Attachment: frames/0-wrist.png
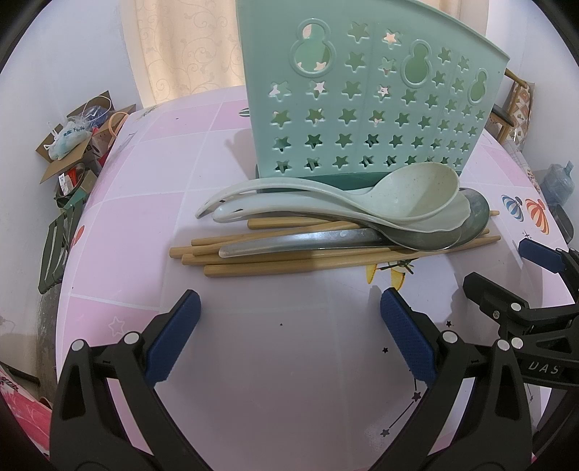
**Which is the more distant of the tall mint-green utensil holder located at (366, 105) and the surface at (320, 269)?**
the surface at (320, 269)

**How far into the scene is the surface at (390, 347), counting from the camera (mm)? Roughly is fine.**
110 mm

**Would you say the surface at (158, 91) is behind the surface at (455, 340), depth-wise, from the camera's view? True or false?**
true

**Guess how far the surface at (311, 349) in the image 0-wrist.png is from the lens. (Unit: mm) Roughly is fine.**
113 mm

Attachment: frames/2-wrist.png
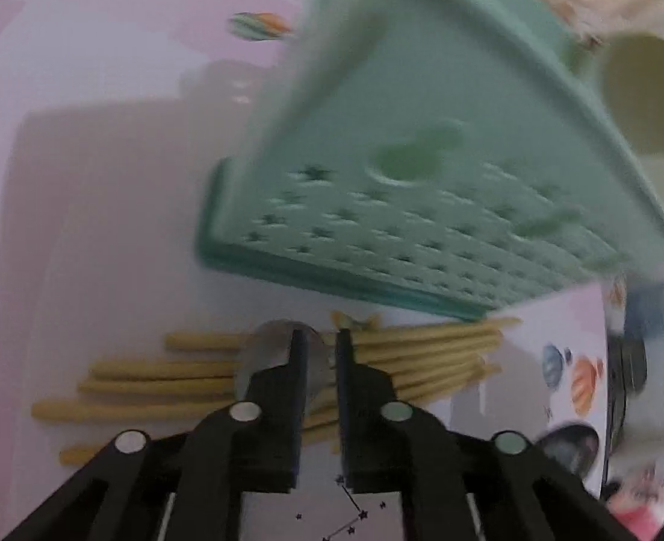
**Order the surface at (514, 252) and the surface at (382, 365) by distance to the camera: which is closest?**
the surface at (514, 252)

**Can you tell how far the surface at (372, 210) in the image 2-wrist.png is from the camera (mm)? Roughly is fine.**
113 mm

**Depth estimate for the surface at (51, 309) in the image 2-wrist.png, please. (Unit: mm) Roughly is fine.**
111 mm

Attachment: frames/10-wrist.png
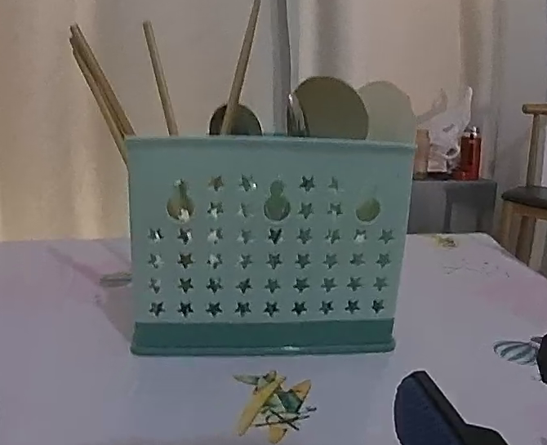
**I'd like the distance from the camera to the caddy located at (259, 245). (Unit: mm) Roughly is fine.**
333 mm

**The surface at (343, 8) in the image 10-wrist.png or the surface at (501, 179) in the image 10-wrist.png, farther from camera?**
the surface at (501, 179) in the image 10-wrist.png

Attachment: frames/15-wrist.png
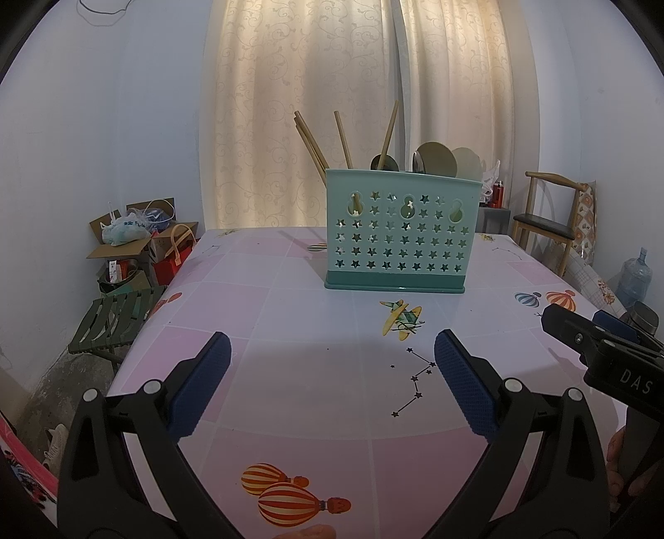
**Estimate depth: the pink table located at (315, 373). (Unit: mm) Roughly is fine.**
190 mm

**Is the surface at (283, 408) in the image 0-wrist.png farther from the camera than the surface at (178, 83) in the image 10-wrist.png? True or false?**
false

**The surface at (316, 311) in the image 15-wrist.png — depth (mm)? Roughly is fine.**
269 mm

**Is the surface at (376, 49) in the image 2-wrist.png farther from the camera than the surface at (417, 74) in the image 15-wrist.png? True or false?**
false

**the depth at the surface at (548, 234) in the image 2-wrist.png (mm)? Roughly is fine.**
109 mm

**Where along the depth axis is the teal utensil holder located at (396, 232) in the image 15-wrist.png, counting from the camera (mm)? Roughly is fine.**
283 mm

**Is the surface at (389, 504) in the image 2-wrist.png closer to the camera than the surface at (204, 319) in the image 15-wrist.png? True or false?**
true

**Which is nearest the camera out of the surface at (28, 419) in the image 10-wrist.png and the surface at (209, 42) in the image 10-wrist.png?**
the surface at (28, 419) in the image 10-wrist.png

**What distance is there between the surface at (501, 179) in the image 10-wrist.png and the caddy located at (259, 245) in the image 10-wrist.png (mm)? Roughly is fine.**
1902 mm

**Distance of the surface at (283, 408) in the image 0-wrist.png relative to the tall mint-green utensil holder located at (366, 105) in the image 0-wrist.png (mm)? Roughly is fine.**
179 mm

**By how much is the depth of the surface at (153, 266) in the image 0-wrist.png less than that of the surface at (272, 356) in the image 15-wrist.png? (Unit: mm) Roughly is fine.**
61 mm

